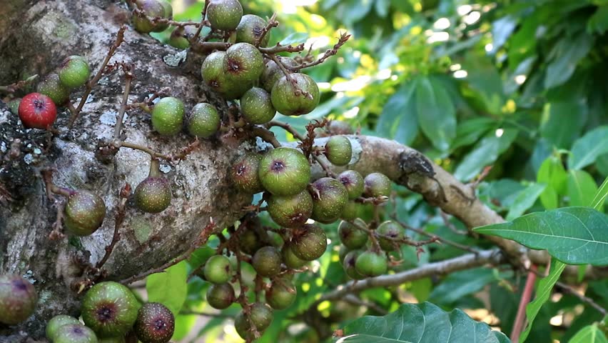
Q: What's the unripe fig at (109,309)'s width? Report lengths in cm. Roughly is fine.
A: 3 centimetres
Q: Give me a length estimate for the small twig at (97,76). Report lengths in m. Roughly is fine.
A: 0.06 metres
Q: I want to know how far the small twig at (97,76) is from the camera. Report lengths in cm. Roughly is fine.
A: 54 centimetres
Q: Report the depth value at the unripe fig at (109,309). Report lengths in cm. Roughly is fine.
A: 51 centimetres
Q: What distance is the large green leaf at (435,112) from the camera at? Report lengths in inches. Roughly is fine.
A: 35 inches
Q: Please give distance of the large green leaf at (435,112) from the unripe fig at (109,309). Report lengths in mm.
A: 467 millimetres
